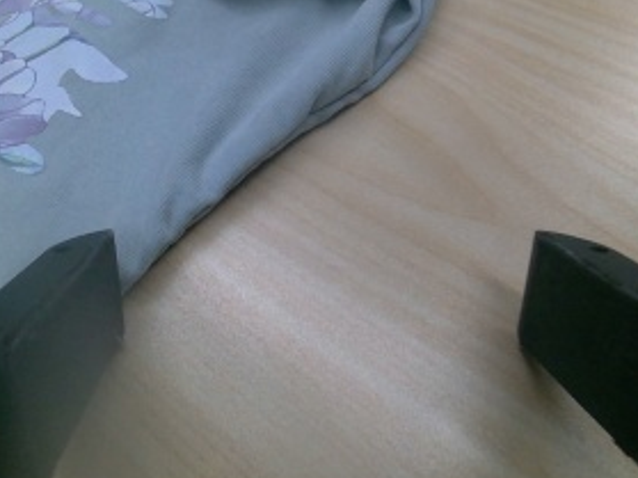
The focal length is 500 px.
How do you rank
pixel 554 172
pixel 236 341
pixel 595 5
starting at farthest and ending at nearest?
pixel 595 5 > pixel 554 172 > pixel 236 341

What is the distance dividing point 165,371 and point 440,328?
56 millimetres

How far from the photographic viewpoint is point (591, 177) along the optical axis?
12.5 cm

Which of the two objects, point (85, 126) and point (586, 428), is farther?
point (85, 126)

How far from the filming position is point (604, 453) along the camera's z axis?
0.096 metres

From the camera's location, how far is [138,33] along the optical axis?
0.134 m

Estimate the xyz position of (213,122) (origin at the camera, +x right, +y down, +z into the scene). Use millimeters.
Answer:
(-25, -28, 117)

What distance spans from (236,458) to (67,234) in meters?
0.060

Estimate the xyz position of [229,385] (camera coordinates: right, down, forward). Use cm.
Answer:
(-1.7, 2.8, 9.5)

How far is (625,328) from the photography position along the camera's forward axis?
7.1 cm

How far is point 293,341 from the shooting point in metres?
0.100

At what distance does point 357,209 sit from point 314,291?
0.075 ft

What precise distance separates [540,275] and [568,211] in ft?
0.136

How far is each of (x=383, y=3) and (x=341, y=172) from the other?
0.164 ft

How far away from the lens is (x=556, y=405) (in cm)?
9.9

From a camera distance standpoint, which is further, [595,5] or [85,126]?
[595,5]

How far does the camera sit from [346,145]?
12.4 cm

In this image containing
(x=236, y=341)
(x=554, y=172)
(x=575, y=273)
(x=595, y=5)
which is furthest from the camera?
(x=595, y=5)

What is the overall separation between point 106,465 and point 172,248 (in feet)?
0.146

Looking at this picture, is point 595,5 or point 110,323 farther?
point 595,5

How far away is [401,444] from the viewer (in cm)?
9.3

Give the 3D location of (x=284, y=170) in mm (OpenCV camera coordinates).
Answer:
(-8, -17, 119)

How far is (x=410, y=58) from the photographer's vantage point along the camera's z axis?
0.458ft
